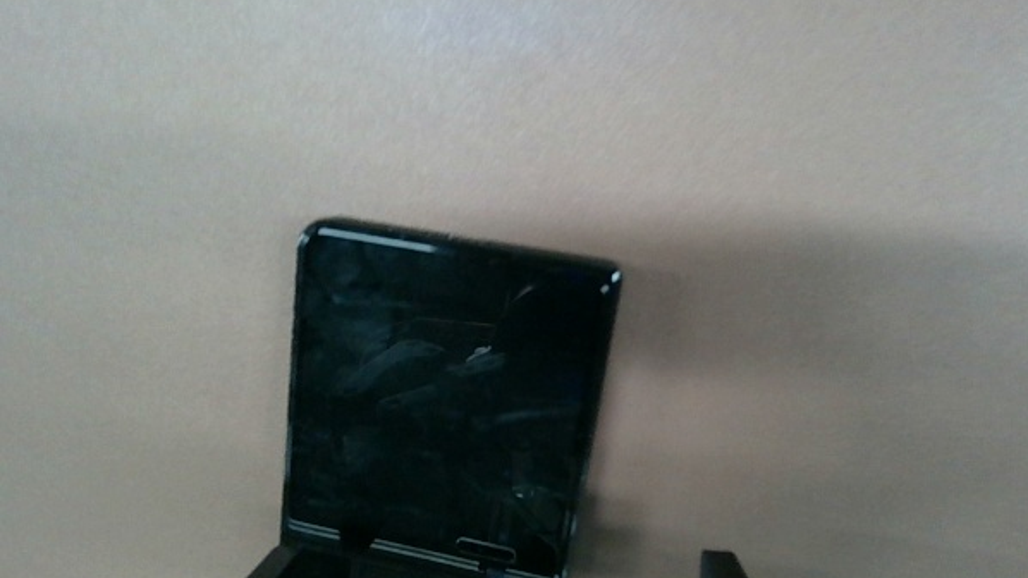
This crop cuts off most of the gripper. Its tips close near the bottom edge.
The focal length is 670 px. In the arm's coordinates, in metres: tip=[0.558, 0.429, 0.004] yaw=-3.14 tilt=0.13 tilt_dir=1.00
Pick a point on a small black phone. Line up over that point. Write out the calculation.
Small black phone: at (449, 360)
Where the gripper would land: (510, 566)
Offset right in the picture ≈ -0.011 m
Offset up in the picture ≈ 0.054 m
Picture right, in the arm's axes = (cos(yaw), sin(yaw)) = (cos(-3.14), sin(-3.14)) = (-1.000, -0.002)
Picture up, in the arm's axes = (-sin(yaw), cos(yaw)) = (0.002, -1.000)
Move = offset right · picture right + offset up · picture up = -0.011 · (-1.000, -0.002) + 0.054 · (0.002, -1.000) = (0.011, -0.054) m
Goal = tip + move = (0.558, 0.429) + (0.011, -0.054) = (0.569, 0.375) m
Distance to move = √(0.011² + (-0.054)²) = 0.055 m
Lined up to begin with (within 0.02 m)? 0.055 ≥ 0.02, so no
